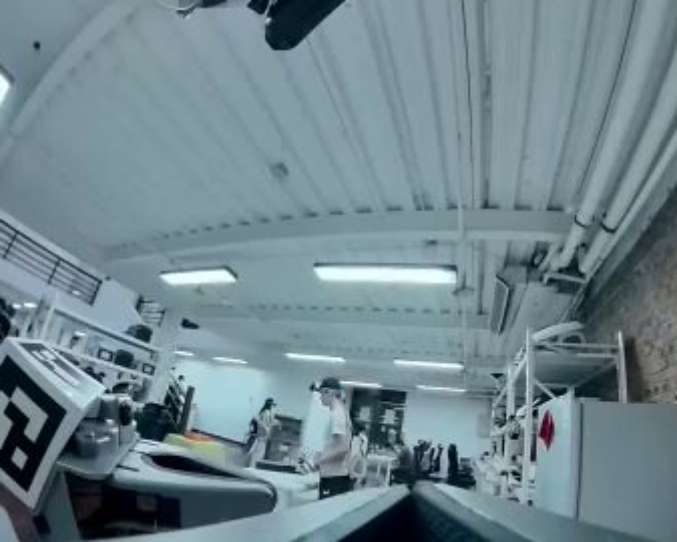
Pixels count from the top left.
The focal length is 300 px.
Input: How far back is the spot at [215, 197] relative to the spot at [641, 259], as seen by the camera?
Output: Around 149 centimeters deeper.
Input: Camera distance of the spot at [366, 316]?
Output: About 406 centimeters from the camera.
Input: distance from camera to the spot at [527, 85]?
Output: Estimated at 126 centimeters.
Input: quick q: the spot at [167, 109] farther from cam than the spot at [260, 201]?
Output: No.
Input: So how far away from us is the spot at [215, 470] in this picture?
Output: Approximately 19 centimeters.
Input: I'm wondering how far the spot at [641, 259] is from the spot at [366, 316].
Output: Around 323 centimeters, point to point.
